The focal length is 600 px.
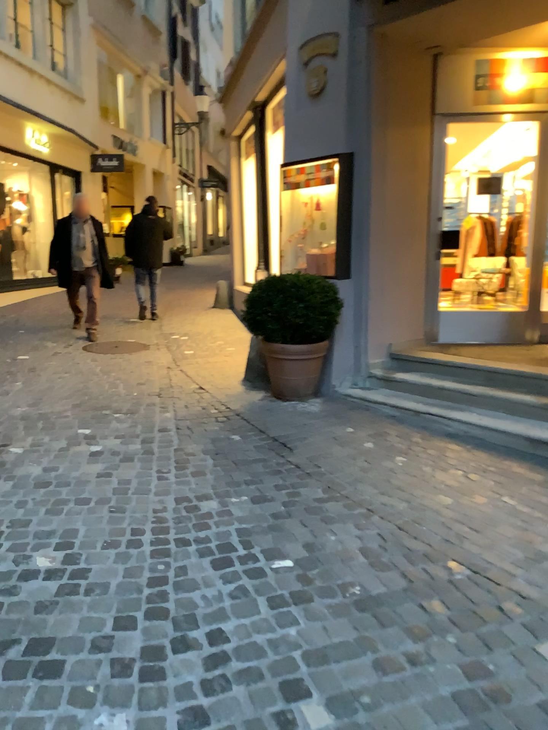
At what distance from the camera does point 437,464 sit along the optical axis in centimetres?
351

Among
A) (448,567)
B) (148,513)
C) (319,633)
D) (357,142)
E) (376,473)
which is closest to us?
(319,633)

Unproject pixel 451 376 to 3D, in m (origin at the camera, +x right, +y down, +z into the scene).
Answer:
(1.36, 0.15, 4.60)

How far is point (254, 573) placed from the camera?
2.35 meters

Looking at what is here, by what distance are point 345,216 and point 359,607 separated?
11.0 feet

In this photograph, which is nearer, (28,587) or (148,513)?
(28,587)

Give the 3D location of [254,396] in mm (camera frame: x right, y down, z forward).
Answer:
(-151, 316, 4836)

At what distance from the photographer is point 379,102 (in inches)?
190

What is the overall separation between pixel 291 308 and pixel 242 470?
1.53 m

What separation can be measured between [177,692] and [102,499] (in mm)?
1373

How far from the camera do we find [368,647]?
1.94 m

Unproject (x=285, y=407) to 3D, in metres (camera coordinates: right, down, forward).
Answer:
(0.10, 0.39, 4.57)

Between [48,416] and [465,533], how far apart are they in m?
2.87

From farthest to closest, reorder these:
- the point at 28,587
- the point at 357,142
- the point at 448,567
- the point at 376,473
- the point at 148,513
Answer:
the point at 357,142 → the point at 376,473 → the point at 148,513 → the point at 448,567 → the point at 28,587

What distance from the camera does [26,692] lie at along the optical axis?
5.61 ft

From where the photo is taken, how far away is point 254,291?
184 inches

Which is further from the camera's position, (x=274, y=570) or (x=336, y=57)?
(x=336, y=57)

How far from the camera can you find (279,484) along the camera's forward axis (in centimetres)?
320

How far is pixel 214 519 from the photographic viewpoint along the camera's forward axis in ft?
9.15

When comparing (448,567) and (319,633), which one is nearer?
(319,633)

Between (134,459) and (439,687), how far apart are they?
218 cm

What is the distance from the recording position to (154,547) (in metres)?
2.52

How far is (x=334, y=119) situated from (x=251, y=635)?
399 cm
